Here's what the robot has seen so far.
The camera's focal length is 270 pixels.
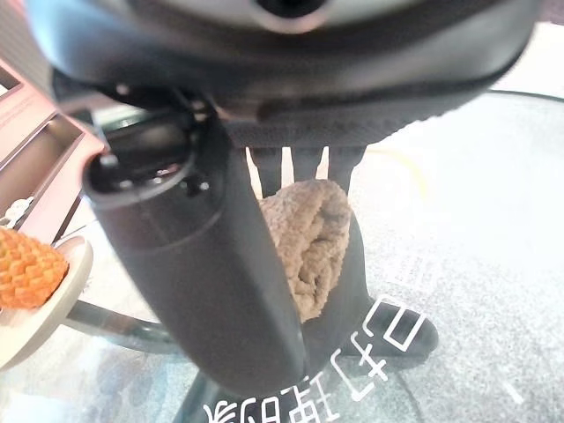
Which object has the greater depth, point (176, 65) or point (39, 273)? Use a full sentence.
In this photo, of point (176, 65) and point (39, 273), the more distant one is point (39, 273).

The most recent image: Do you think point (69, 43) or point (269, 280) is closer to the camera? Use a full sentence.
Looking at point (69, 43) and point (269, 280), what sits nearer the lens is point (69, 43).

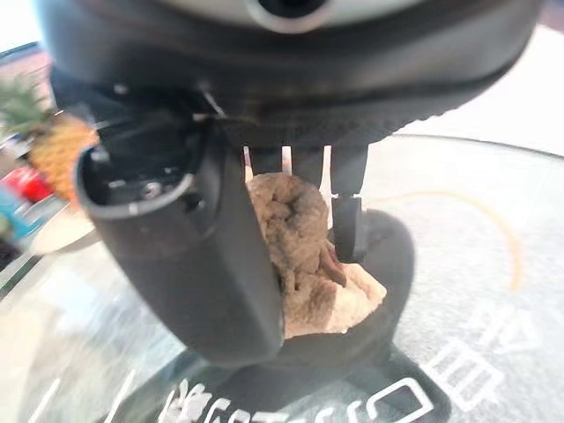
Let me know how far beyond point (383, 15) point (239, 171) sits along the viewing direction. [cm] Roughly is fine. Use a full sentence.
Depth-wise, point (239, 171) exceeds point (383, 15) by 3 centimetres.

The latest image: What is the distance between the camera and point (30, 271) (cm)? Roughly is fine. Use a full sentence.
The camera's distance to point (30, 271) comes out to 44 centimetres.

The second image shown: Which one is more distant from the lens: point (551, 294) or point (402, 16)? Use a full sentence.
Between point (551, 294) and point (402, 16), the object deeper in the scene is point (551, 294).

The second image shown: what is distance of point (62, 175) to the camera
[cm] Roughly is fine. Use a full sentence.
Measured from the camera, point (62, 175) is 34 centimetres away.

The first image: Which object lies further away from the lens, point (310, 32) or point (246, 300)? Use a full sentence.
In terms of distance to the camera, between point (310, 32) and point (246, 300) the larger belongs to point (246, 300).

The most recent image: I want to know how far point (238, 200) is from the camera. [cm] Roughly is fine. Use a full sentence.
The z-distance from the camera to point (238, 200) is 6 centimetres.

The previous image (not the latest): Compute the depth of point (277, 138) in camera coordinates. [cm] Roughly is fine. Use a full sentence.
Along the camera's viewing axis, point (277, 138) is 7 centimetres out.

